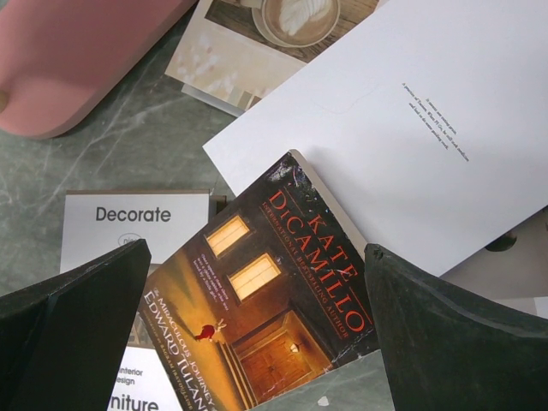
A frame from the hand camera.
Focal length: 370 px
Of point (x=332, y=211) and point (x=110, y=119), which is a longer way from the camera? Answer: point (x=110, y=119)
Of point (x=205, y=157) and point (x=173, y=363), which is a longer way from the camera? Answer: point (x=205, y=157)
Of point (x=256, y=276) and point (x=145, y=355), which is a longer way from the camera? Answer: point (x=145, y=355)
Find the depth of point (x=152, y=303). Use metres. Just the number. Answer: 0.308
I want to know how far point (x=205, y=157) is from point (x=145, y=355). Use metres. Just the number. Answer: 0.196
